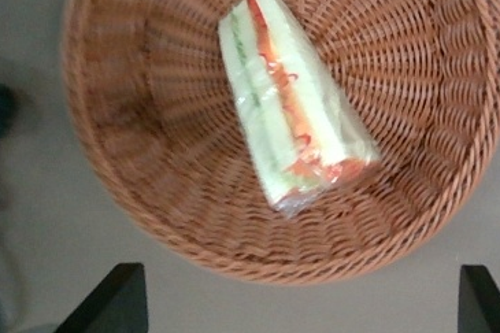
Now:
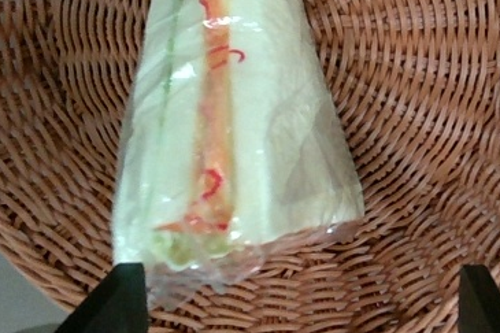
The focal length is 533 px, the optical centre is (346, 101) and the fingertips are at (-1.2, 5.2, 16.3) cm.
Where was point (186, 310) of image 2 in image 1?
[285, 250]
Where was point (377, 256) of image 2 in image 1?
[396, 186]
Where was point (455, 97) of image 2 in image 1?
[416, 72]
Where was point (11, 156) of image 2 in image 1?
[151, 185]
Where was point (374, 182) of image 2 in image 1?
[382, 139]
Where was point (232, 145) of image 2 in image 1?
[308, 120]
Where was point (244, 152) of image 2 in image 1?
[316, 121]
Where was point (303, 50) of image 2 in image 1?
[321, 66]
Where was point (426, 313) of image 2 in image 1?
[433, 204]
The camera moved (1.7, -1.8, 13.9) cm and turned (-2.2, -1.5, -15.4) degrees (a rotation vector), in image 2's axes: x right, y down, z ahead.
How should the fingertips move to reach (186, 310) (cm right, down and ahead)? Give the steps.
Same point in image 1: (285, 250)
Lens distortion: small
Corrected for the turn = (285, 250) rotated by (2.2, 1.5, 15.4) degrees = (265, 209)
Shift in y = 209 − 310 = -101 px
Pixels from centre = 209 − 101 = 108 px
Depth = (focal length × move down − pixels from centre × move ahead) ÷ shift = (533 × (-1.8) − 108 × 13.9) ÷ (-101) = (-959.4 − 1501.2) ÷ (-101) = -2460.6 ÷ (-101) = 24.4 cm
Right of the camera = (x − centre x) × depth ÷ focal length = (186 − 346) × 24.4 ÷ 533 = -7.3 cm
Down from the camera = (y − centre y) × depth ÷ focal length = (310 − 101) × 24.4 ÷ 533 = 9.6 cm
From the fingertips = (right, down, depth) − fingertips = (-7.3, 9.6, 24.4) − (-1.2, 5.2, 16.3) = (-6.1, 4.4, 8.1) cm
If I closed now, would that point be between the fingertips? no
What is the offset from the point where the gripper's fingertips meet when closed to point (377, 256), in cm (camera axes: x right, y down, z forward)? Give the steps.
Same point in image 1: (396, 186)
Lens distortion: small
Corrected for the turn = (396, 186) rotated by (2.2, 1.5, 15.4) degrees = (388, 178)
Shift in y = 178 − 256 = -78 px
Pixels from centre = 178 − 101 = 77 px
Depth = (focal length × move down − pixels from centre × move ahead) ÷ shift = (533 × (-1.8) − 77 × 13.9) ÷ (-78) = (-959.4 − 1070.3) ÷ (-78) = -2029.7 ÷ (-78) = 26.0 cm
Right of the camera = (x − centre x) × depth ÷ focal length = (377 − 346) × 26.0 ÷ 533 = 1.5 cm
Down from the camera = (y − centre y) × depth ÷ focal length = (256 − 101) × 26.0 ÷ 533 = 7.6 cm
From the fingertips = (right, down, depth) − fingertips = (1.5, 7.6, 26.0) − (-1.2, 5.2, 16.3) = (2.7, 2.4, 9.7) cm
If I closed now, would that point be between the fingertips? no
